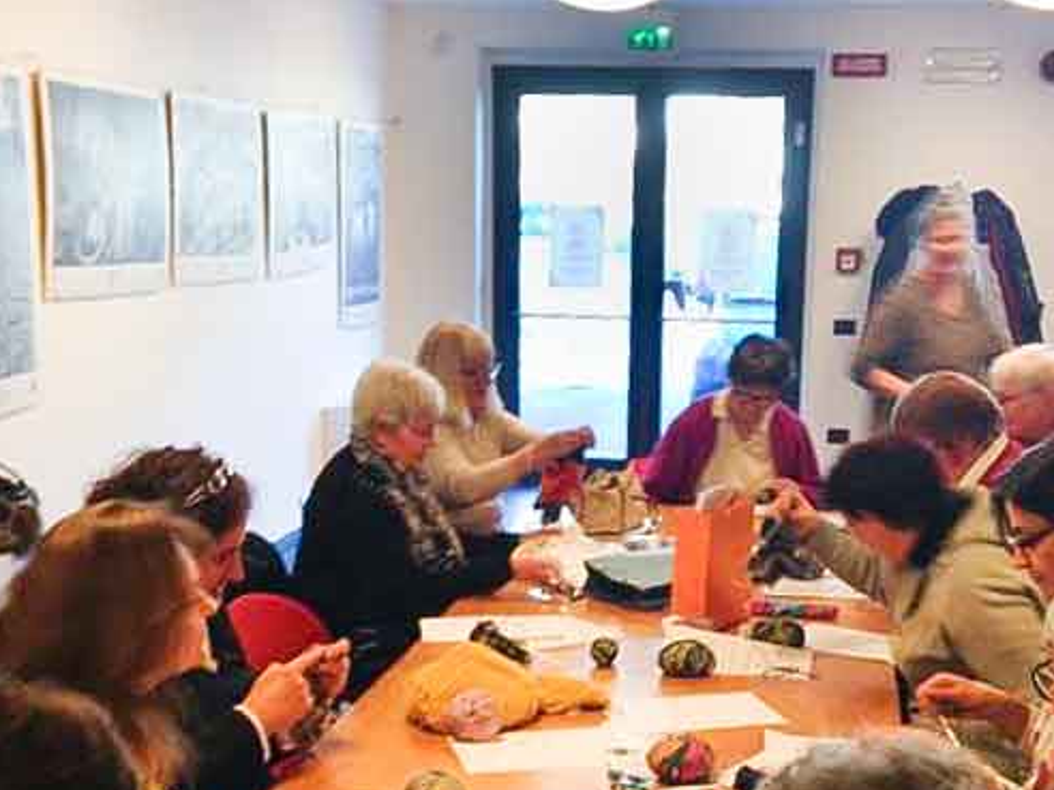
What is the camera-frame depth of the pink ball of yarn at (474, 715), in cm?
286.1
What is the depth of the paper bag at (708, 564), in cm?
372.7
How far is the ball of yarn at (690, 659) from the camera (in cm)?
328.1
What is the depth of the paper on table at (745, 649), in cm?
345.3
